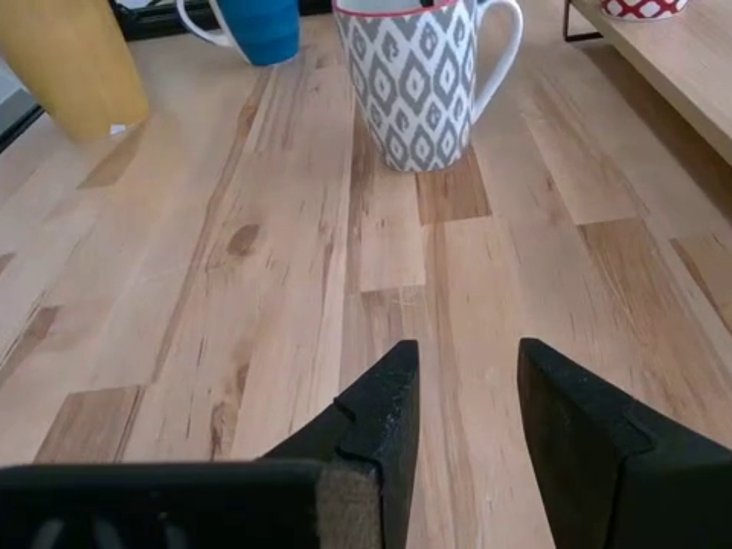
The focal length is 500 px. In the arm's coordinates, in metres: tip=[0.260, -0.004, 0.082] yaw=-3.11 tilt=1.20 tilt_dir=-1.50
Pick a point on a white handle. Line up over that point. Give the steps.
White handle: pixel (482, 99)
Where the gripper would land: (485, 530)
Gap right in the picture ≈ 0.024 m
Gap up in the picture ≈ 0.275 m
Picture right, in the arm's axes = (cos(yaw), sin(yaw)) = (cos(-3.11), sin(-3.11)) = (-1.000, -0.032)
Picture up, in the arm's axes = (-sin(yaw), cos(yaw)) = (0.032, -1.000)
Move = gap right × picture right + gap up × picture up = 0.024 × (-1.000, -0.032) + 0.275 × (0.032, -1.000) = (-0.015, -0.276) m
New position = tip + move = (0.260, -0.004) + (-0.015, -0.276) = (0.245, -0.280) m
Distance to move = √((-0.015)² + (-0.276)²) = 0.276 m
Lined up already (within 0.02 m)? 0.276 ≥ 0.02, so no
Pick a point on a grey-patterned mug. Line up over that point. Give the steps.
Grey-patterned mug: pixel (407, 40)
Where the gripper would land: (485, 530)
Gap right in the picture ≈ -0.020 m
Gap up in the picture ≈ 0.218 m
Picture right, in the arm's axes = (cos(yaw), sin(yaw)) = (cos(-3.11), sin(-3.11)) = (-1.000, -0.032)
Picture up, in the arm's axes = (-sin(yaw), cos(yaw)) = (0.032, -1.000)
Move = gap right × picture right + gap up × picture up = -0.020 × (-1.000, -0.032) + 0.218 × (0.032, -1.000) = (0.027, -0.217) m
New position = tip + move = (0.260, -0.004) + (0.027, -0.217) = (0.287, -0.221) m
Distance to move = √(0.027² + (-0.217)²) = 0.219 m
Lined up already (within 0.02 m)? 0.219 ≥ 0.02, so no
